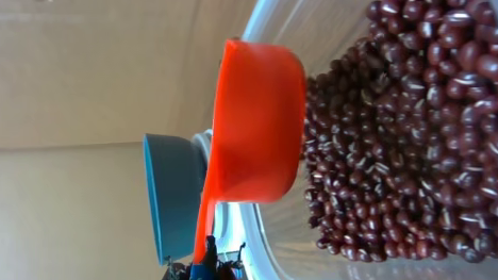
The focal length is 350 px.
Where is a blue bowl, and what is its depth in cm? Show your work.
Pixel: (175, 159)
Opposite edges: (172, 137), (185, 254)
Span in the image = sqrt((185 - 172)^2 + (254 - 137)^2) = 118 px
Real span: about 13.5 cm
Depth = focal length * real span / span in the image = 350 * 13.5 / 118 = 40.0 cm
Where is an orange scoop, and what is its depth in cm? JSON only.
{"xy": [254, 102], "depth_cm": 10.7}
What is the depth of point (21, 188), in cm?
111.7
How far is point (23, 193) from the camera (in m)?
1.115
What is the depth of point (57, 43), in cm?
59.8
